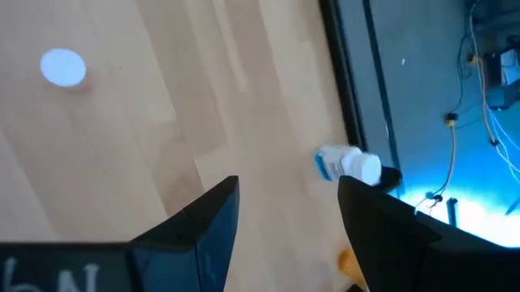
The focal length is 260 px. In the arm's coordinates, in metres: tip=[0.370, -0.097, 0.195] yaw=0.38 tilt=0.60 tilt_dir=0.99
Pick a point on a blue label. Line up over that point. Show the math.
Blue label: pixel (322, 165)
Going straight down, the gripper lands at: (179, 154)
Offset right in the image ≈ 0.198 m
Offset up in the image ≈ -0.022 m
Image right, in the arm's axes = (cos(yaw), sin(yaw)) = (cos(0.38), sin(0.38)) = (0.929, 0.371)
Image up, in the arm's axes = (-sin(yaw), cos(yaw)) = (-0.371, 0.929)
Move = offset right · image right + offset up · image up = 0.198 · (0.929, 0.371) + (-0.022) · (-0.371, 0.929) = (0.192, 0.053) m
Target = tip + move = (0.370, -0.097) + (0.192, 0.053) = (0.562, -0.044) m
Length of the move = √(0.192² + 0.053²) = 0.199 m
Lined up before moving (within 0.02 m)? 0.199 ≥ 0.02, so no
